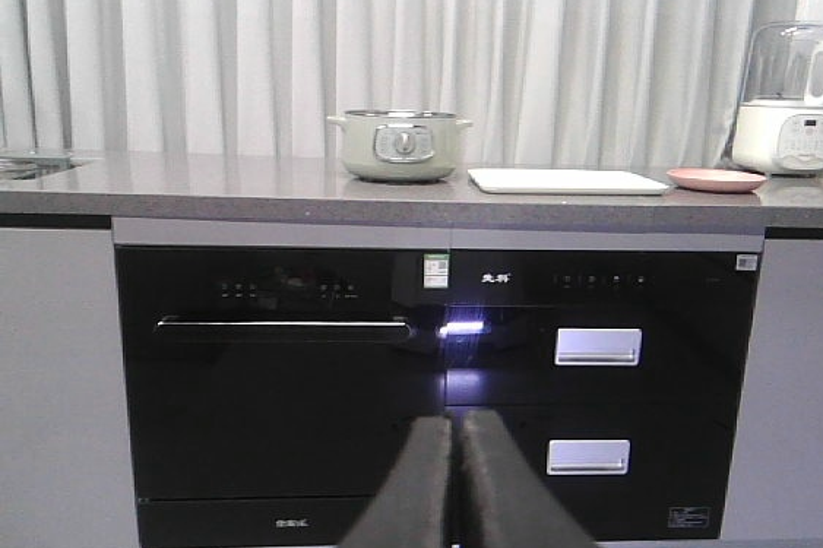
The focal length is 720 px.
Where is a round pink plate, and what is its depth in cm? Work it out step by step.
Position in the image: (717, 179)
Edge pixels: (670, 181), (765, 181)
Apparent size = 765 − 670 = 95 px
Real size ≈ 18.4 cm
Depth = focal length × real size ÷ apparent size = 720 × 18.4 ÷ 95 = 139.5 cm
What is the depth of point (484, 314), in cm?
134.2
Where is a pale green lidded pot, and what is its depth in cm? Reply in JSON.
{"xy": [399, 145], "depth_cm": 139.0}
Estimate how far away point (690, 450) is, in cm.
145.6
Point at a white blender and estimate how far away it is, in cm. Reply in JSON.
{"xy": [788, 98], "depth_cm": 177.0}
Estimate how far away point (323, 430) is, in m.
1.376
